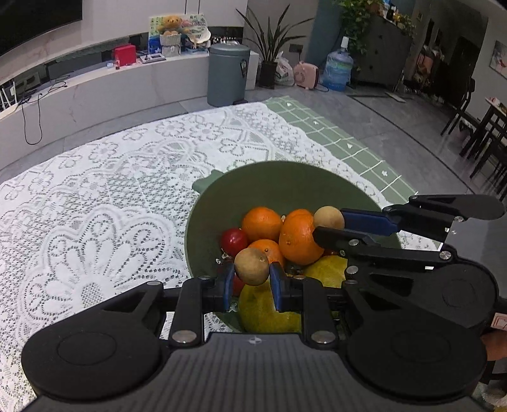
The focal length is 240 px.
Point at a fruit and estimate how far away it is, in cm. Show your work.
Location: (261, 222)
Opposite edges: (260, 207), (262, 238)
Size in the image = √((262 − 260)² + (238 − 207)²) = 31 px
Physical size ≈ 3.3 cm
Distance = focal length × physical size / size in the image = 240 × 3.3 / 31 = 25.5 cm
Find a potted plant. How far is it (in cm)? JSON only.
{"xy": [270, 42], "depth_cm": 148.9}
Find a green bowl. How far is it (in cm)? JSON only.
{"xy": [282, 186], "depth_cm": 26.5}
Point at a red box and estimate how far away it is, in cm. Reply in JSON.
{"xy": [124, 54], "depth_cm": 104.3}
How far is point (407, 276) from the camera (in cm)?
9.9
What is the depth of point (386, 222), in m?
0.159
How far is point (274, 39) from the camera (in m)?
1.456
